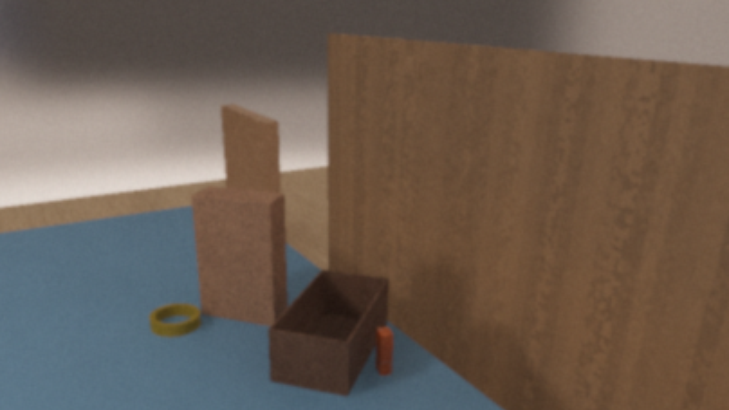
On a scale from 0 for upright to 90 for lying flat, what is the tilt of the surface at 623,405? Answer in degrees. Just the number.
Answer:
0
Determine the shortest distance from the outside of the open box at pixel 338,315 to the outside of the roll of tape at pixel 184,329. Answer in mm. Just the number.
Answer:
208
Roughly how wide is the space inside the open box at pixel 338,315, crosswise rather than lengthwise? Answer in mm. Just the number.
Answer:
128
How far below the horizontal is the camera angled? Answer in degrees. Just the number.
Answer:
17
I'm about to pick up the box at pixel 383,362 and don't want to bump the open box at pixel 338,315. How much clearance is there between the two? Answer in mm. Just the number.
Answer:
20
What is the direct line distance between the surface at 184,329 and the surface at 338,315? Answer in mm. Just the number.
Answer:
302
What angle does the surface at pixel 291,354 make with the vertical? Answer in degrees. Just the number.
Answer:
0
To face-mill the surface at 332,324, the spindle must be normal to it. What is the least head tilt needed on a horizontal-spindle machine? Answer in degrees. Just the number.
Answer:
89
